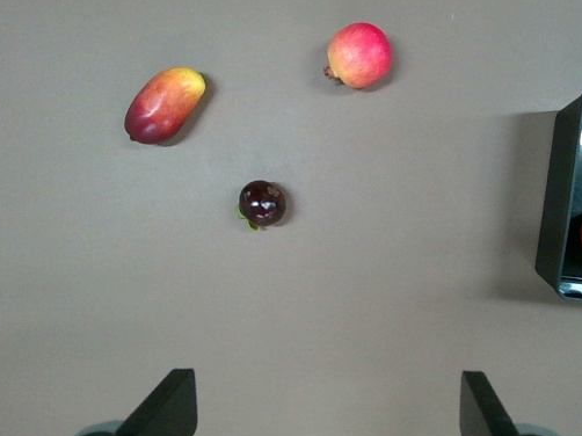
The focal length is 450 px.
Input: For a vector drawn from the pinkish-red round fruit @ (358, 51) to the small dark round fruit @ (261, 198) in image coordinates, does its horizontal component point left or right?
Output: Left
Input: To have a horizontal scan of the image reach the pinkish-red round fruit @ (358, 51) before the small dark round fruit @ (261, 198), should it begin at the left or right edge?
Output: Right
